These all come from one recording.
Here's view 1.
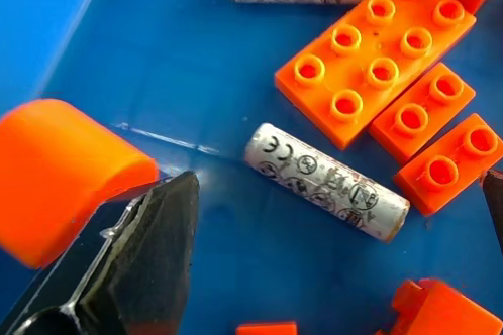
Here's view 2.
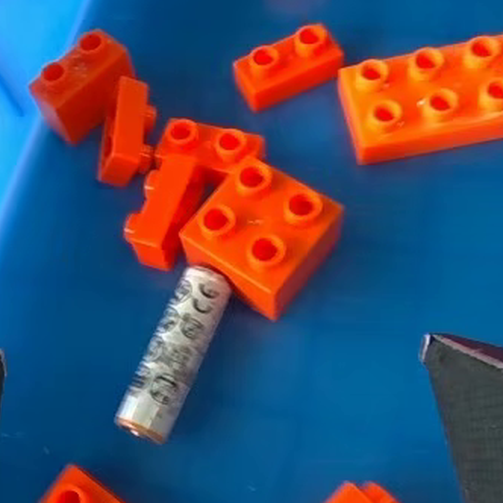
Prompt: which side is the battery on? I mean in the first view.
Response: right

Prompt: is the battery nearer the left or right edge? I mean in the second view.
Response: left

